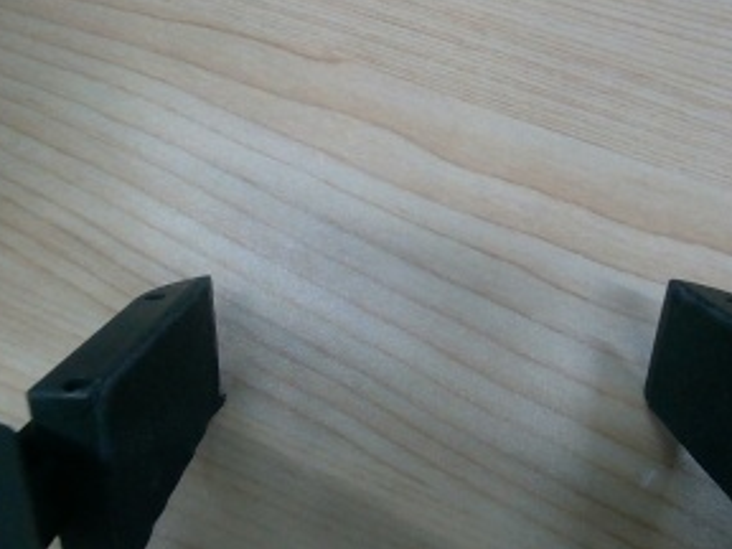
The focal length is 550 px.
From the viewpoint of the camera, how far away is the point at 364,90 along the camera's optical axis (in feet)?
0.46

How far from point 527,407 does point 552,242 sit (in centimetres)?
3.7

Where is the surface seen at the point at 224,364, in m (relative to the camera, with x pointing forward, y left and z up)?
(0.106, 0.027, -0.017)

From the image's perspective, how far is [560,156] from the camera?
12.8 cm

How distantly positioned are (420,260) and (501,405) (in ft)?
0.11

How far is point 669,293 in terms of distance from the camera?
0.08 m

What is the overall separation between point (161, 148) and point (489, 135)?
0.254 feet

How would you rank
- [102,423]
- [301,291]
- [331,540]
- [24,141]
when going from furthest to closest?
[24,141] → [301,291] → [331,540] → [102,423]

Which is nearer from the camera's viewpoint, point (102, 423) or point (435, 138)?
point (102, 423)

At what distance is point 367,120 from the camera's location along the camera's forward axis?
13.4 cm

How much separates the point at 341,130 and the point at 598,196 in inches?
2.40

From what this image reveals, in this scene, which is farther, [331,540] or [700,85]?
[700,85]

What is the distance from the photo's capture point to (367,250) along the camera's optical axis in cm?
11.7

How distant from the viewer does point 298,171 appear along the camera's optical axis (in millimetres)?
127

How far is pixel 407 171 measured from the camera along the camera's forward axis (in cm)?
12.7

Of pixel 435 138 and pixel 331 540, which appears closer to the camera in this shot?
pixel 331 540

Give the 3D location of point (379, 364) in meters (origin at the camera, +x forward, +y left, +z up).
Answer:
(0.105, -0.003, -0.017)

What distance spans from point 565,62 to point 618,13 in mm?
26

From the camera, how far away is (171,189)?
0.13 meters

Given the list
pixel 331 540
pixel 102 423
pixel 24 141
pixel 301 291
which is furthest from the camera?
pixel 24 141

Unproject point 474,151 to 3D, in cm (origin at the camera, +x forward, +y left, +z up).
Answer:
(12.9, -2.5, 2.9)

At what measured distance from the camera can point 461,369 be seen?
0.341 feet

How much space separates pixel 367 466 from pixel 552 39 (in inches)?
4.70
